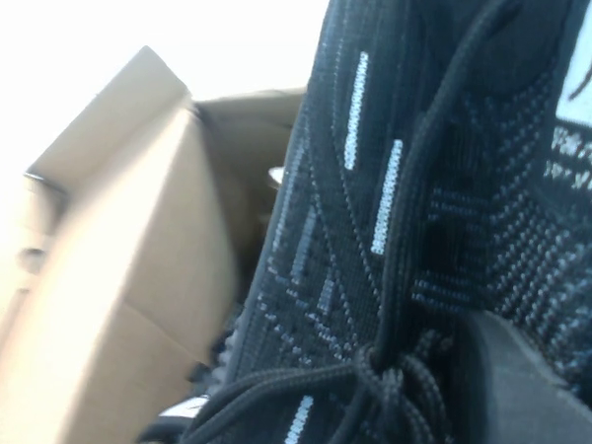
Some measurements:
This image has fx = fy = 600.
camera distance: the box wall at pixel 123,279 less than the point at 542,372?
(1) Yes
(2) No
(2) No
Work out how far the point at 122,141 is from the camera's viewpoint.
(1) 0.426 metres
(2) 0.702 metres
(3) 0.259 metres
(1) 0.426 metres
Distance of the point at 478,146 relative to the point at 542,372?
(1) 0.094 metres
(2) 0.054 metres
(2) 0.054 metres
Please tell me the depth of the point at 224,253 as seen from the camera.
(1) 0.215 metres
(2) 0.709 metres
(3) 0.391 metres
(3) 0.391 metres
The point at 478,146 or the point at 202,329, which one's closer?
(1) the point at 478,146
(2) the point at 202,329
(1) the point at 478,146
